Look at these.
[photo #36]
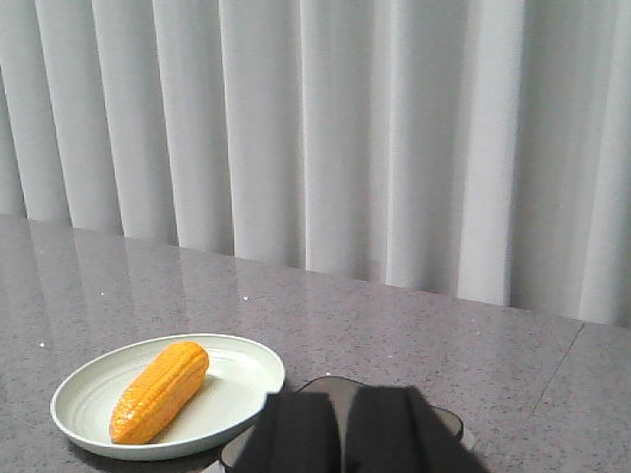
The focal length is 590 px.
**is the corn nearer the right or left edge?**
left

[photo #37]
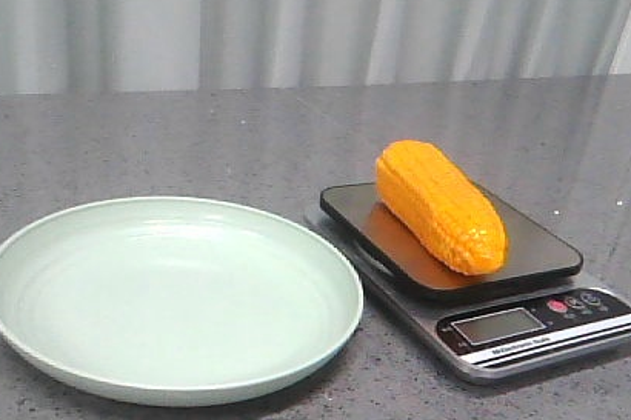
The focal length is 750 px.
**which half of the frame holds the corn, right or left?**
right

